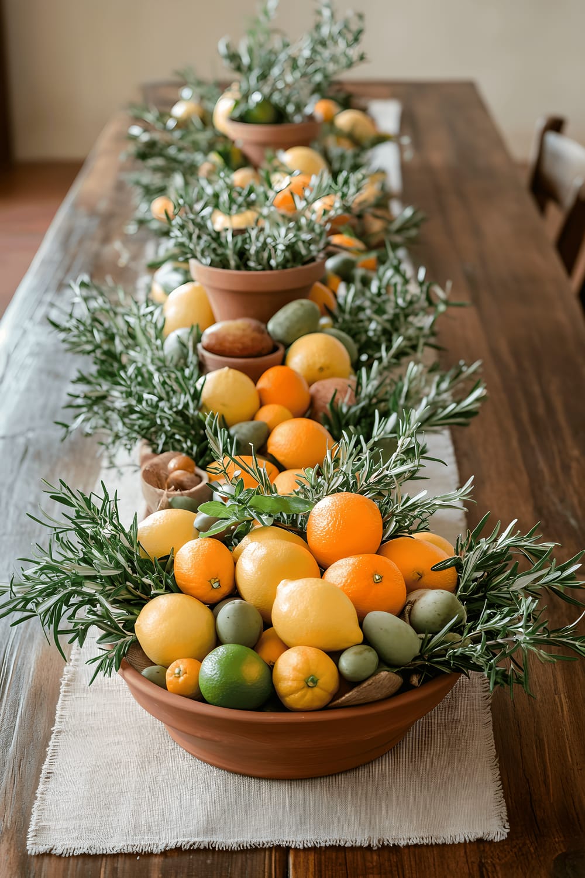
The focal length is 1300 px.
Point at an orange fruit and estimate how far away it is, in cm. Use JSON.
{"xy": [369, 583], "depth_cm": 122.2}
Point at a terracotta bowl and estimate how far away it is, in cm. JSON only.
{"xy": [285, 730], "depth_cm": 115.8}
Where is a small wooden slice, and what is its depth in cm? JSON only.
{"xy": [370, 690], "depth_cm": 115.6}
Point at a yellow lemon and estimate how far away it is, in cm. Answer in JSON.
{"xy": [315, 616], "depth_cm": 118.3}
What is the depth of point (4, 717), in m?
1.345
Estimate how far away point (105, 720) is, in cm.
134.2
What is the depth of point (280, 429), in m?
1.504
